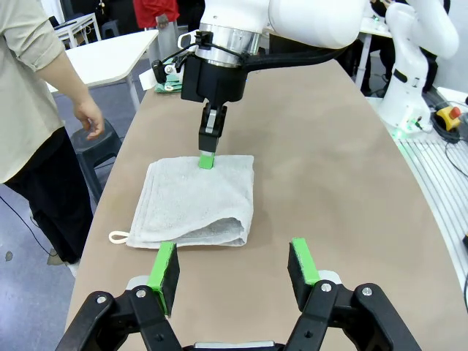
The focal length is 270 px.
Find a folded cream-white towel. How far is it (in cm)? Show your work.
Position in the image: (194, 197)
Endpoints: (138, 203), (252, 200)
Apparent size = sqrt((252 - 138)^2 + (203 - 200)^2) = 114 px
Physical size: about 19.0 cm
Depth = focal length * physical size / apparent size = 270 * 19.0 / 114 = 45.0 cm
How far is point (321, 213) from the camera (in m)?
0.401
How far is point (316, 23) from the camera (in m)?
0.265
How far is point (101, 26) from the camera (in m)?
2.960
